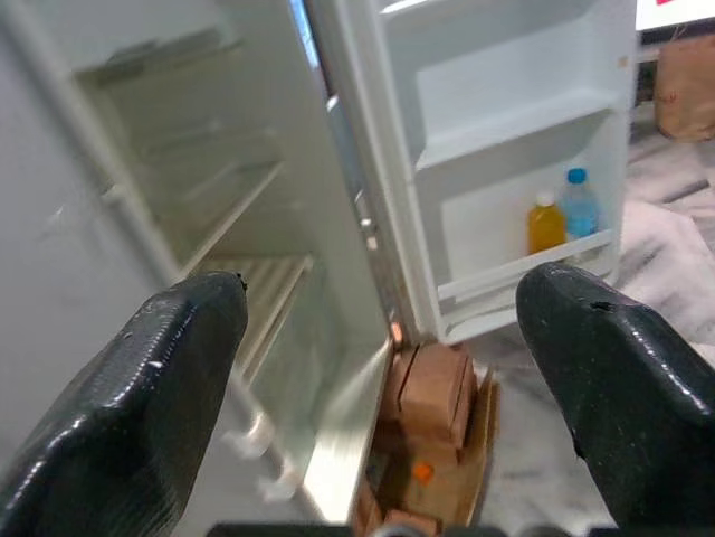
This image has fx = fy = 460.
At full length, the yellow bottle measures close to 9.7 centimetres.
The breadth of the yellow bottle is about 6.1 centimetres.
